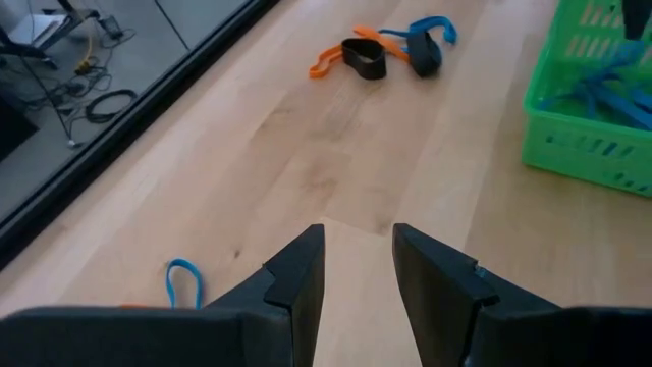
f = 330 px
- depth to the green basket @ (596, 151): 184mm
- left or right from the fingertips to the green basket: Right
- fingers-to-green basket vertical offset, tool frame: 11mm up
